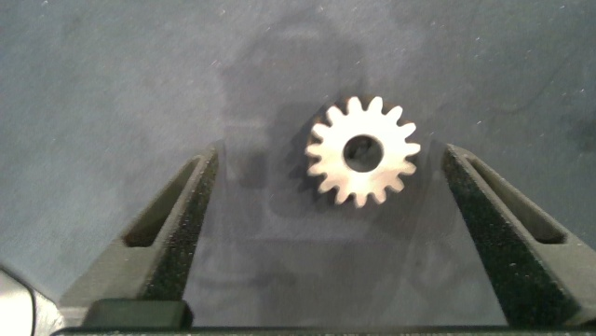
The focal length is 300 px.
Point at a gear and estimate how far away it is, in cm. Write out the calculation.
Position in the image: (371, 124)
Endpoints: (305, 152), (418, 152)
Apparent size = 418 - 305 = 113 px
Actual size ≈ 4.2 cm
Depth = focal length × actual size / apparent size = 300 × 4.2 / 113 = 11.2 cm
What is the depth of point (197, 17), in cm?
12.1
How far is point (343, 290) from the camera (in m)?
0.159
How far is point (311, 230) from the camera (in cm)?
14.9
